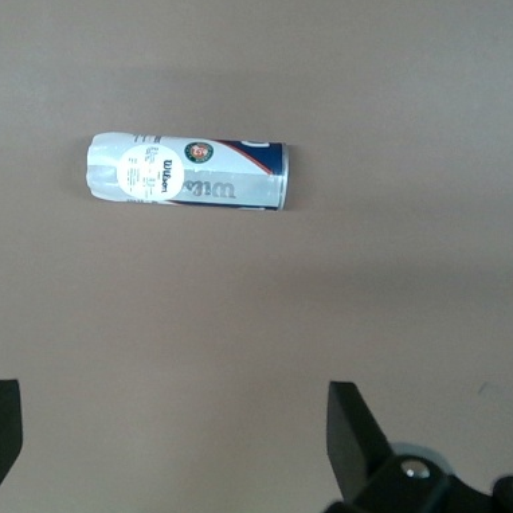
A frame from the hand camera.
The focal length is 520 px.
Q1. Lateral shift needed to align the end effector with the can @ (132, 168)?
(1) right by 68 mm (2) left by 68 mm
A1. 2

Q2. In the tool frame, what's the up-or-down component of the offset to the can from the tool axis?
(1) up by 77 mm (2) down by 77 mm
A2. 1

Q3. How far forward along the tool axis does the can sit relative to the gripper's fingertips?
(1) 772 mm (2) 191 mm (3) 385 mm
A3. 3

